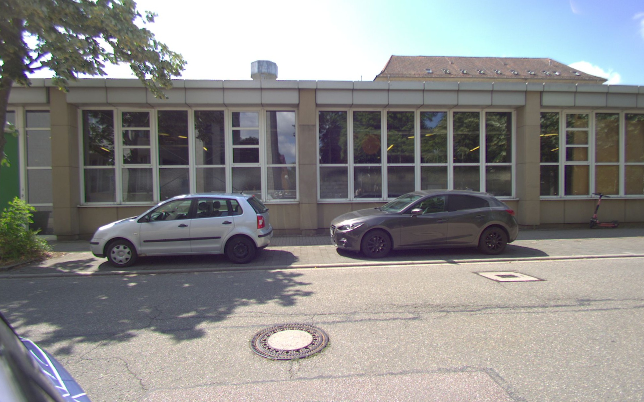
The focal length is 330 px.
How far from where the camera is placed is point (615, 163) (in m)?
12.1

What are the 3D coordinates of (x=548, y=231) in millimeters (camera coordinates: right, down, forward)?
(7042, 944, 10177)

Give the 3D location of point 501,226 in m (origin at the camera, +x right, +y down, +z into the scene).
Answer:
(4.07, 0.57, 7.39)

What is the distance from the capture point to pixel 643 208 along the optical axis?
1196 centimetres

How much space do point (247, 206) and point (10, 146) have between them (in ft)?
29.7

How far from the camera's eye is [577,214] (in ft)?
38.9

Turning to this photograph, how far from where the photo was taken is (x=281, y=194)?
11.3 metres

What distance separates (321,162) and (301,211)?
181 centimetres

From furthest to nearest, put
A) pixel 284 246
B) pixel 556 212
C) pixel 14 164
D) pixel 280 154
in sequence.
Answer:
1. pixel 280 154
2. pixel 556 212
3. pixel 14 164
4. pixel 284 246

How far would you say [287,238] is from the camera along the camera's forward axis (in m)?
9.96

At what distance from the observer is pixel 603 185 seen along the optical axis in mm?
12115

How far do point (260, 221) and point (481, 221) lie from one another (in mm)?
4844

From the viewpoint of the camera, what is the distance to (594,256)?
6948 millimetres

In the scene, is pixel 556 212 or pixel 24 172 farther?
pixel 556 212

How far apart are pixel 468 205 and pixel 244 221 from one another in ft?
16.3

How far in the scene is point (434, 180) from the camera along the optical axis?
12794 mm

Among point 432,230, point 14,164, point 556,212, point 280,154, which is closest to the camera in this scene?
point 432,230

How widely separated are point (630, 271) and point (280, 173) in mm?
8787

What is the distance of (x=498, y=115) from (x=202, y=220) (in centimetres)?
1197

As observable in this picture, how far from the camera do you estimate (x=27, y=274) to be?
20.9ft

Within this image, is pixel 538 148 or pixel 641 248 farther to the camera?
pixel 538 148

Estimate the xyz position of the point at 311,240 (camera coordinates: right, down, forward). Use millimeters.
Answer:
(-163, 1092, 9309)
